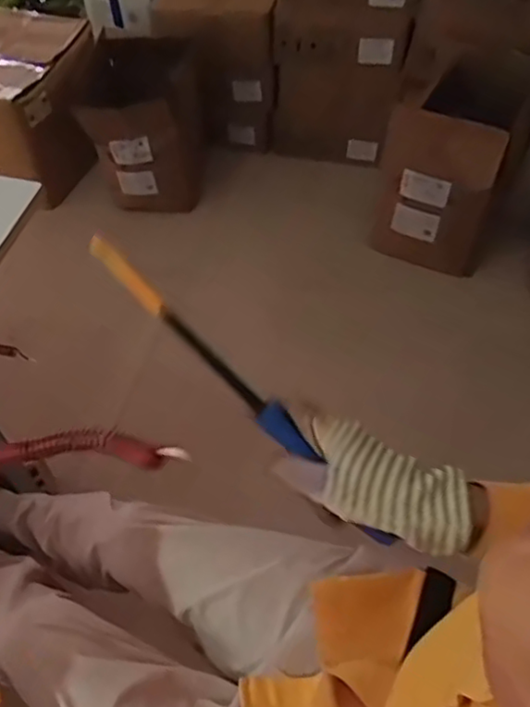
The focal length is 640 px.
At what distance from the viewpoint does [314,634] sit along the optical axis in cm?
59.8

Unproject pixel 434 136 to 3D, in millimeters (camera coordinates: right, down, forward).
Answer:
(325, -435, 1341)

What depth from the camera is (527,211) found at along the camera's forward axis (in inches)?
65.27

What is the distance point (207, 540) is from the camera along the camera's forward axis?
658mm

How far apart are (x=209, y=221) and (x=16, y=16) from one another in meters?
0.750

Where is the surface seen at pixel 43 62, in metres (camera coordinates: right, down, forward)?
(-0.552, -0.727, 1.496)

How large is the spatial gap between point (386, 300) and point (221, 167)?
23.40 inches

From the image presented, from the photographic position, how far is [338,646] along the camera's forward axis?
0.594 meters

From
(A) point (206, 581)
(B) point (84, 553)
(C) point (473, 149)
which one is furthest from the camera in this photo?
(C) point (473, 149)

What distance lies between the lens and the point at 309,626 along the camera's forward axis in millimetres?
600

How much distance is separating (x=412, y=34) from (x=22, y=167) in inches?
37.40

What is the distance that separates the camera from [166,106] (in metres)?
1.402

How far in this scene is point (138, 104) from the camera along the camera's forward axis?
4.482 ft

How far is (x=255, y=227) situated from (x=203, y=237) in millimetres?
151

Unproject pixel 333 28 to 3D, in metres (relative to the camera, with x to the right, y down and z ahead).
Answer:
(0.143, -0.732, 1.461)

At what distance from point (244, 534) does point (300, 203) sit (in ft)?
4.435

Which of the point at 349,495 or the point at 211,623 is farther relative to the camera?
the point at 211,623

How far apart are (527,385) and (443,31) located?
91.1 centimetres

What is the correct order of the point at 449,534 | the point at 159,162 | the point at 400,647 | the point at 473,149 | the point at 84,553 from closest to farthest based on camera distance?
the point at 449,534, the point at 400,647, the point at 84,553, the point at 473,149, the point at 159,162

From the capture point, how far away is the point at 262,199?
1895mm

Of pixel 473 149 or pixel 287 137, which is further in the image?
pixel 287 137

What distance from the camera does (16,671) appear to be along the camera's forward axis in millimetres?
587

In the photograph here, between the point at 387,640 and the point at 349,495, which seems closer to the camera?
the point at 349,495
